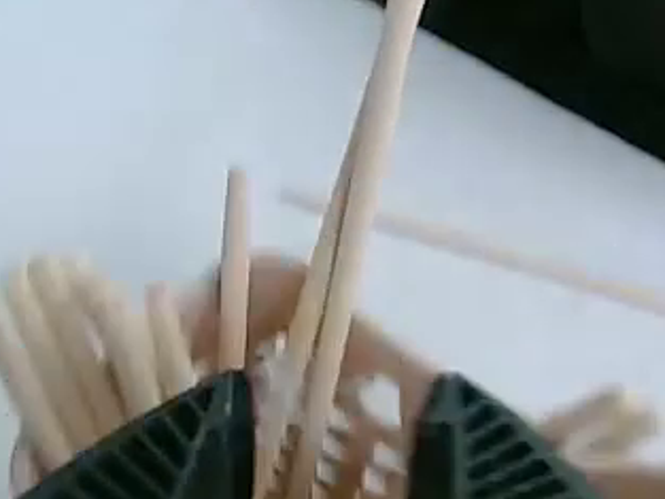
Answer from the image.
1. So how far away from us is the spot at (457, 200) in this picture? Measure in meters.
Estimated at 0.432 m.
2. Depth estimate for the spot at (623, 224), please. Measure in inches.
17.3 in, roughly.
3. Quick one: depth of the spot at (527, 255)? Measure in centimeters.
Its depth is about 41.9 cm.
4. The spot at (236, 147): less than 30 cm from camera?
no
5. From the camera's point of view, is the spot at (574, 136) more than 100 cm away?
no
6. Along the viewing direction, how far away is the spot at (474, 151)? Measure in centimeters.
About 45.2 cm from the camera.
